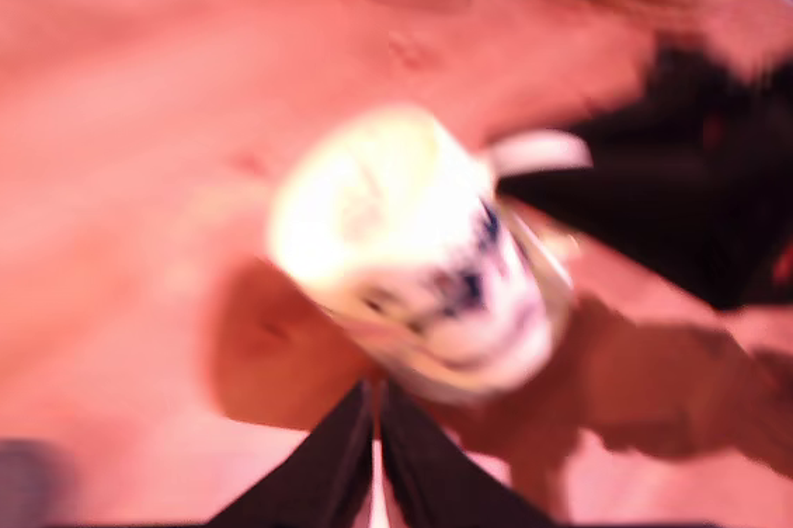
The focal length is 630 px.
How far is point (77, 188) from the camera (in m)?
0.288
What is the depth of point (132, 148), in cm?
30.9
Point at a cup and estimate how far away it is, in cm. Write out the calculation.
Pixel: (389, 229)
Endpoints: (350, 336), (493, 189)
Apparent size = √((493 - 350)² + (336 - 189)²) = 205 px
Physical size ≈ 6.7 cm
Distance = focal length × physical size / apparent size = 630 × 6.7 / 205 = 20.6 cm
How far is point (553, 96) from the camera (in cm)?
41.6
